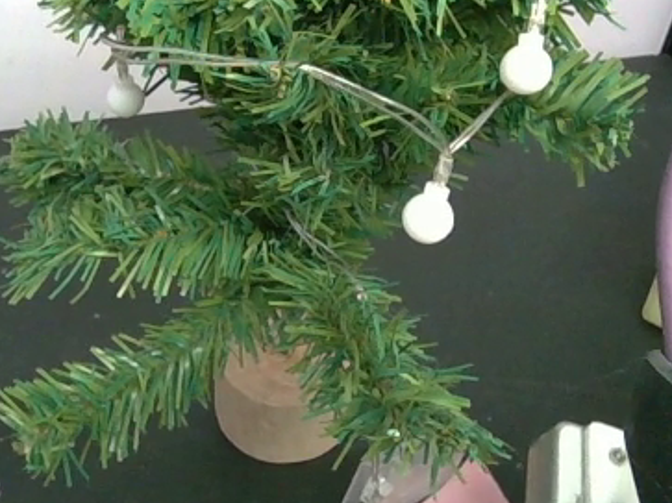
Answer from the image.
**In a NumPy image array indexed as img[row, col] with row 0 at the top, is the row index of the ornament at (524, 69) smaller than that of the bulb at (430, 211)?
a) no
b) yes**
b)

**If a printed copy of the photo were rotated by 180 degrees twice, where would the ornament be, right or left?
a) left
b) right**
b)

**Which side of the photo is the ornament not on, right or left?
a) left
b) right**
a)

